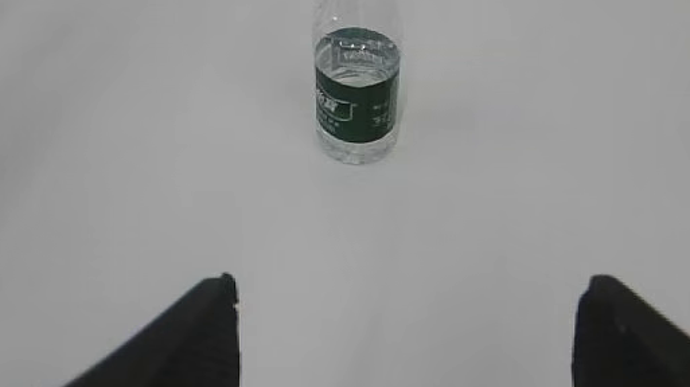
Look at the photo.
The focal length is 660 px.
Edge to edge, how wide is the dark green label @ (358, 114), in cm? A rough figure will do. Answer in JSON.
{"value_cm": 5}

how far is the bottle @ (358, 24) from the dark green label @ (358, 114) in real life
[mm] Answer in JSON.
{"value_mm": 63}

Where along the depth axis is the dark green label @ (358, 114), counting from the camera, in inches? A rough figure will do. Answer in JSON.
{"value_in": 17}

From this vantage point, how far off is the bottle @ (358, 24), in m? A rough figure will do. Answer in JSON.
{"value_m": 0.41}

